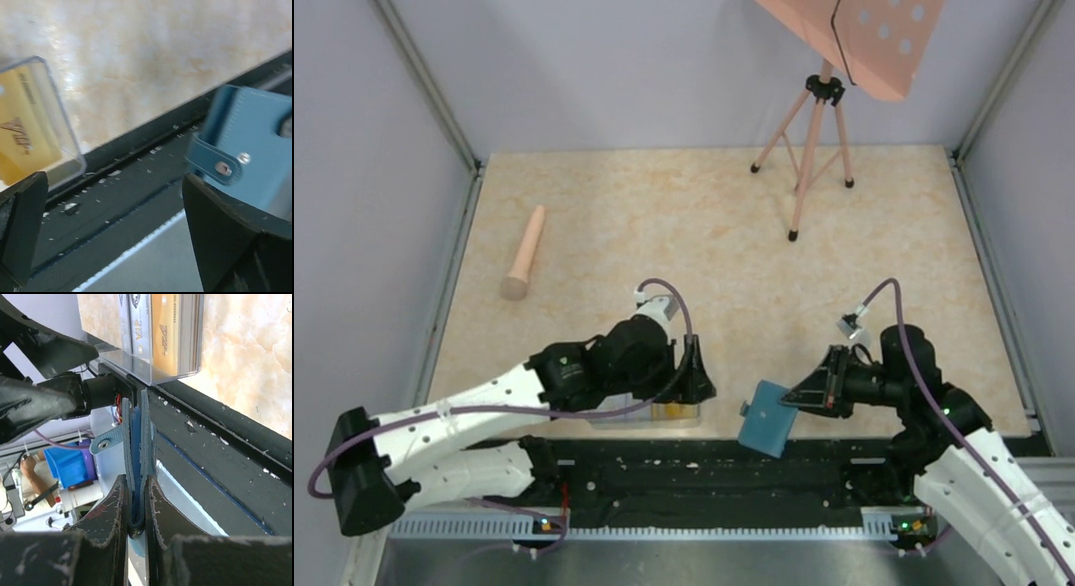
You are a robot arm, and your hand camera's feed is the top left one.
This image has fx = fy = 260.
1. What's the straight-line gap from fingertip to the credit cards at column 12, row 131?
Roughly 10.5 cm
